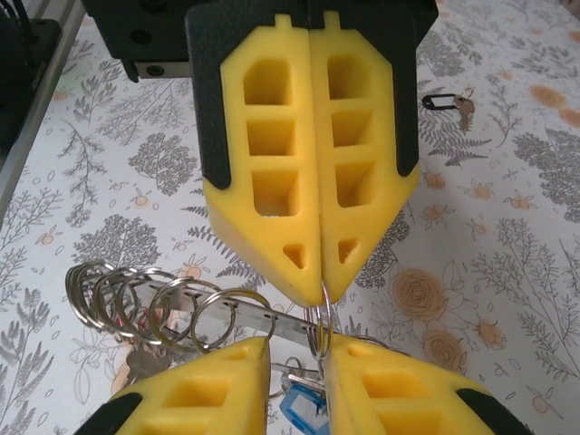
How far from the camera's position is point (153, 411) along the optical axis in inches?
2.29

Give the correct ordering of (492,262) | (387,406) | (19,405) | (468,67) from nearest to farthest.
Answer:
(387,406) < (19,405) < (492,262) < (468,67)

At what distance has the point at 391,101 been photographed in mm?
83

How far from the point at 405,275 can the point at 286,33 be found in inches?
8.95

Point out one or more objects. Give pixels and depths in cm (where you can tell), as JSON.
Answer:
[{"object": "keyring", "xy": [172, 297]}, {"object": "dark-tagged key", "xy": [447, 101], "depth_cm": 39.3}]

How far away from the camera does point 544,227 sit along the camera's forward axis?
1.002 feet

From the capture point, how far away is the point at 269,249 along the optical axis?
7.8 cm

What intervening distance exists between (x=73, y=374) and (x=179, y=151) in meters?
0.19

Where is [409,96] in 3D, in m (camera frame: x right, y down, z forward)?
(0.028, -0.029, 0.084)

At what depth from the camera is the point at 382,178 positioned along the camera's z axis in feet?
0.28

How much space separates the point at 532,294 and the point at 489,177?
11.8cm

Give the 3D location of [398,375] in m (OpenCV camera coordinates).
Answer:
(0.021, 0.032, 0.070)

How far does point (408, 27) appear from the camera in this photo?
8.3 centimetres

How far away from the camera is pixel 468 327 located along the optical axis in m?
0.25

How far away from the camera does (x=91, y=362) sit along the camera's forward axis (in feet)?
0.72

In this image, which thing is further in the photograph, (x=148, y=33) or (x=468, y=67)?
(x=468, y=67)

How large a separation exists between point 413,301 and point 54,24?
482mm

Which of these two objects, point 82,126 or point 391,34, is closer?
point 391,34
